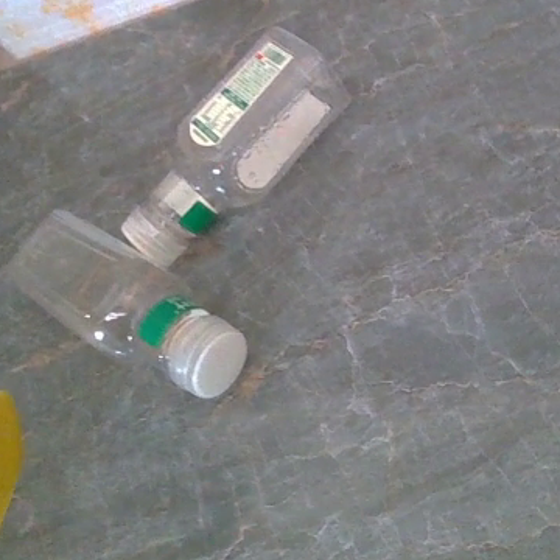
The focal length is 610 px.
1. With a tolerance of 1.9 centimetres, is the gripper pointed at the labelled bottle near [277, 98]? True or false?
False
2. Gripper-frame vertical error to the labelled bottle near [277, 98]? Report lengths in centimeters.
3.7 centimetres down
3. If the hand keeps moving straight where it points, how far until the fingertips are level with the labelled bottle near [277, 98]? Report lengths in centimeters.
Around 28.3 centimetres
